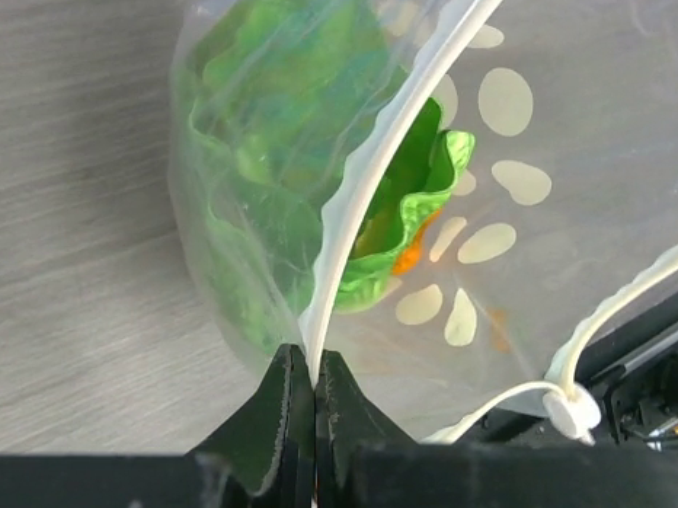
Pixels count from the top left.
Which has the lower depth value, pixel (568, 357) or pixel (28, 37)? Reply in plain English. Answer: Going with pixel (568, 357).
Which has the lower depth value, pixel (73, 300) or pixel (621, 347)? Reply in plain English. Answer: Going with pixel (73, 300).
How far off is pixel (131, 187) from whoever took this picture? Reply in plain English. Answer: Maybe 35.5 centimetres.
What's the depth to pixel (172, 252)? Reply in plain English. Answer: Its depth is about 36.6 centimetres.
